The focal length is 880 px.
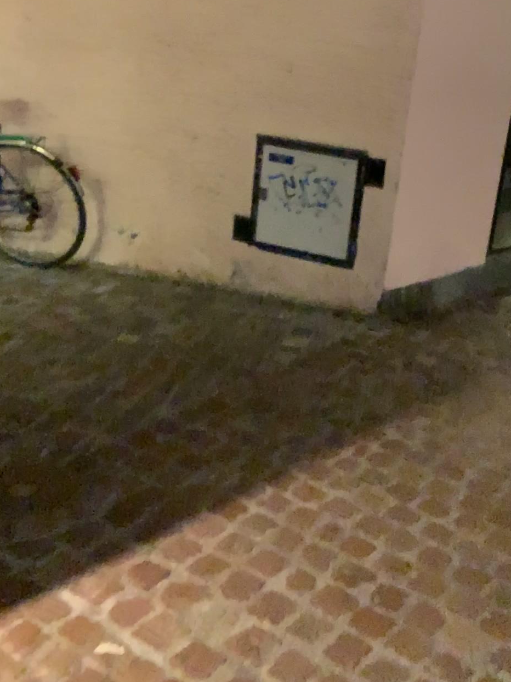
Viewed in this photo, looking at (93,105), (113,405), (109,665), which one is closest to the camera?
(109,665)

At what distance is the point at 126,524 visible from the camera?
235 centimetres

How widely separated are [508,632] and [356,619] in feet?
1.17

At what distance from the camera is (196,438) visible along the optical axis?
283cm

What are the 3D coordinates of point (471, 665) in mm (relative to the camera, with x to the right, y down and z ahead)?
(470, 701, 1952)

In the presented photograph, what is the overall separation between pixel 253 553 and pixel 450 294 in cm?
235

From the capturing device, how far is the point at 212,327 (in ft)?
12.5

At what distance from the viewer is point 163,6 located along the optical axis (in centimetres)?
394

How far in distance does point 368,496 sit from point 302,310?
5.27 feet

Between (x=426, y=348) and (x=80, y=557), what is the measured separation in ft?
6.51

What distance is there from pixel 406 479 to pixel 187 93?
2.21 metres

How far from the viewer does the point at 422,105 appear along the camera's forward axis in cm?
366

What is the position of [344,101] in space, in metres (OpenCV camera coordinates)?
(0.38, -1.04, 3.73)

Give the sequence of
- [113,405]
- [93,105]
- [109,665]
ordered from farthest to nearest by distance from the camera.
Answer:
[93,105], [113,405], [109,665]

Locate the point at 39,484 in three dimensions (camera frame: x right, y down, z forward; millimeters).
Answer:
(-602, 396, 2512)

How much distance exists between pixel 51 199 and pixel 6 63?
723mm

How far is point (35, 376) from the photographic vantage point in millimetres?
3231

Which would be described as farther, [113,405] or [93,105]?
[93,105]

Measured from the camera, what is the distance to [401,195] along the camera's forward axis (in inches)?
149

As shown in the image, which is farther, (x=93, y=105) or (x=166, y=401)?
(x=93, y=105)

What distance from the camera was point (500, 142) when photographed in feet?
13.6

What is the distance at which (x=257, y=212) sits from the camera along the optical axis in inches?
161
